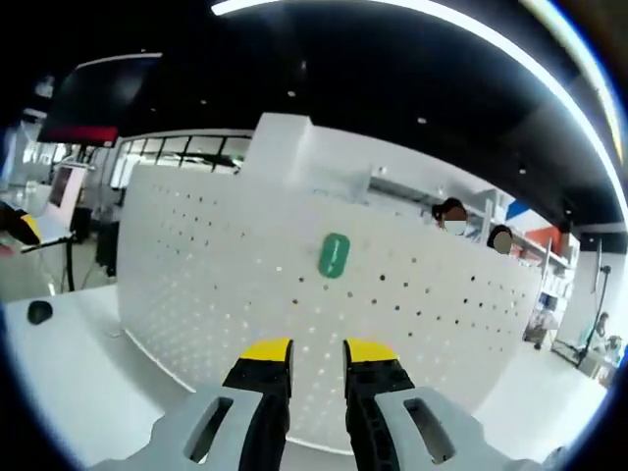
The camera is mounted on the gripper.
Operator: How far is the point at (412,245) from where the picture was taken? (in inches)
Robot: 7.5
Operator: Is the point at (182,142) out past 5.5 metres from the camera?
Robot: No
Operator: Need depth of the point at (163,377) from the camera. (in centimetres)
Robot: 24.3
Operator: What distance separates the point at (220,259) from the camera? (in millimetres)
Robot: 227
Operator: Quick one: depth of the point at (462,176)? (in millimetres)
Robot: 2314
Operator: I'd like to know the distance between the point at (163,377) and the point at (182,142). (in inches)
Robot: 193.7
